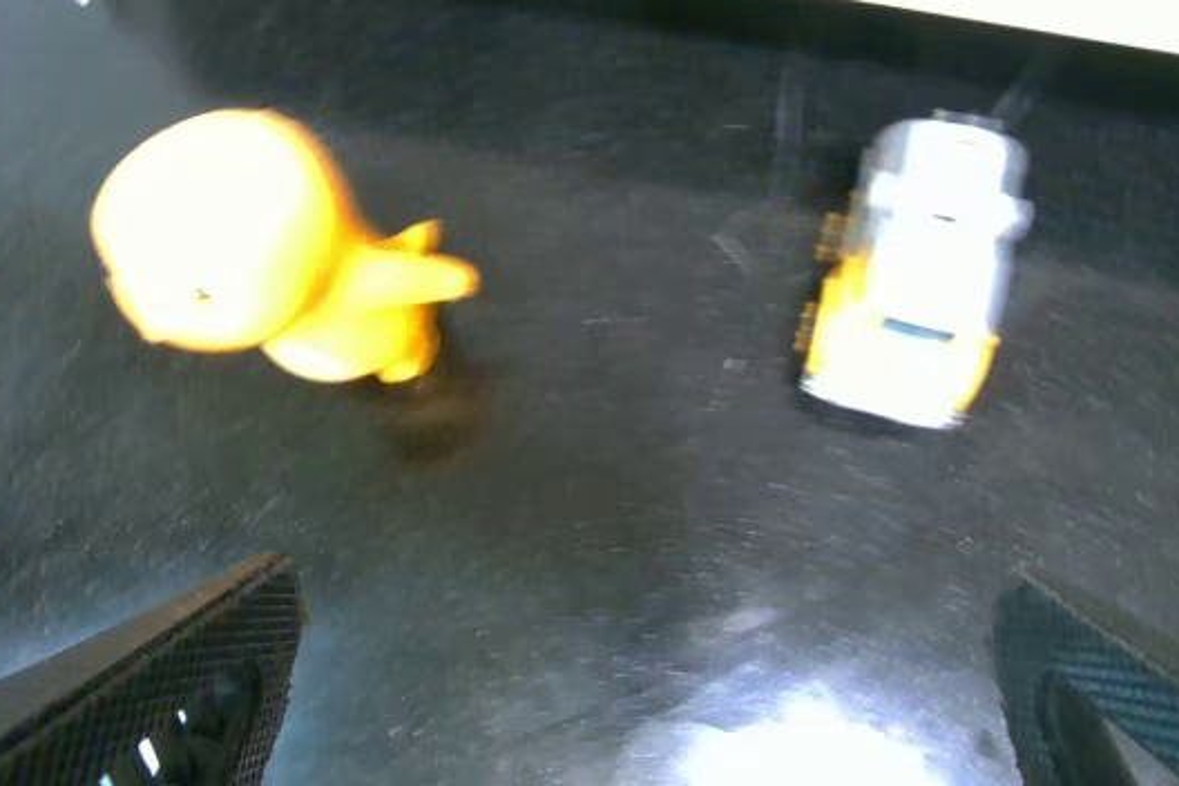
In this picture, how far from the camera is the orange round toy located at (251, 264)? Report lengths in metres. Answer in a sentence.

The camera is separated from the orange round toy located at (251, 264) by 0.206 metres.

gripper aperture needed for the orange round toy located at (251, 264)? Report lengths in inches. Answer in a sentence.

From the image, the width of the orange round toy located at (251, 264) is estimated at 2.7 inches.

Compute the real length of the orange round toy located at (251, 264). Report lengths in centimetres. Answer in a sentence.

The longest measurement of the orange round toy located at (251, 264) is around 13.6 centimetres.

